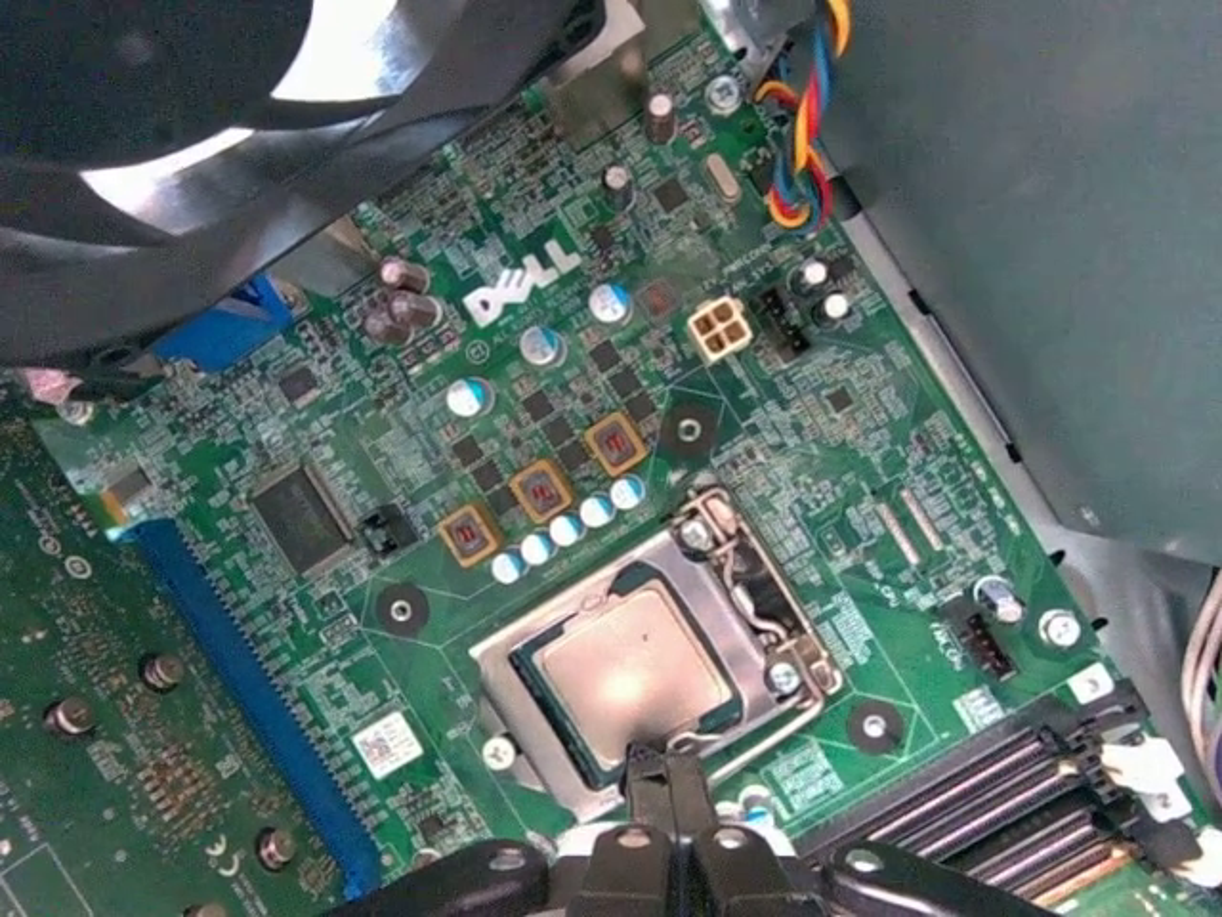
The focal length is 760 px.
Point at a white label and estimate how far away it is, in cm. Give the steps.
Location: (388, 744)
Opposite edges: (363, 760), (410, 731)
Apparent size = sqrt((410 - 363)^2 + (760 - 731)^2) = 55 px
Actual size: about 1.3 cm
Depth = focal length * actual size / apparent size = 760 * 1.3 / 55 = 18.0 cm
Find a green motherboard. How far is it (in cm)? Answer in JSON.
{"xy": [346, 507], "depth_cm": 17.0}
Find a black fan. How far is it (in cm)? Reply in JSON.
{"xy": [134, 138], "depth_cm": 7.8}
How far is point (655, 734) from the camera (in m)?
0.161
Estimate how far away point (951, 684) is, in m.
0.163
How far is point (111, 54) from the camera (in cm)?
6.7
